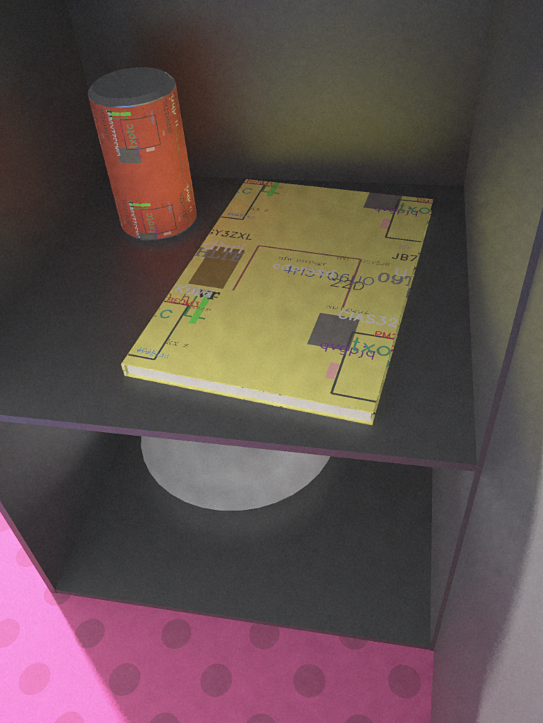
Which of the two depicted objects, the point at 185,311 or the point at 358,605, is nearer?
the point at 185,311

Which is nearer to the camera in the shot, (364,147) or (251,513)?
(364,147)

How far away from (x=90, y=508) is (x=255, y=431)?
33.4 centimetres

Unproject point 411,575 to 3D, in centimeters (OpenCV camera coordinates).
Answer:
(12.6, 19.3, 59.7)

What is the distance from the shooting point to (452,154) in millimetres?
574

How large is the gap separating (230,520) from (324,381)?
286 millimetres

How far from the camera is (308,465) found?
671 mm

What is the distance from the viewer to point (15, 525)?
53.2 centimetres

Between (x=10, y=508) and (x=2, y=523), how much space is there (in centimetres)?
17.0

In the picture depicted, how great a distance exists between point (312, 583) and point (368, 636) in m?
0.067

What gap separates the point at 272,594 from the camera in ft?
1.944

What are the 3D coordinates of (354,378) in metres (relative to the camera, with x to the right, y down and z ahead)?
(0.052, 0.011, 0.414)

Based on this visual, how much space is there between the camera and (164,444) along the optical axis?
2.318ft

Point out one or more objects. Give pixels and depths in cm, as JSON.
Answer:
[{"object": "can", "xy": [144, 151], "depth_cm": 50.0}]

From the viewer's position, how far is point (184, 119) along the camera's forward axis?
1.957ft

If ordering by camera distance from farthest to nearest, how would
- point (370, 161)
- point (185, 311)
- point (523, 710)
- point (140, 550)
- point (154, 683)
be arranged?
point (140, 550) > point (370, 161) > point (154, 683) > point (185, 311) > point (523, 710)

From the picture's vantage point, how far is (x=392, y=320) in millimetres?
451

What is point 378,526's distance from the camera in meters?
0.635
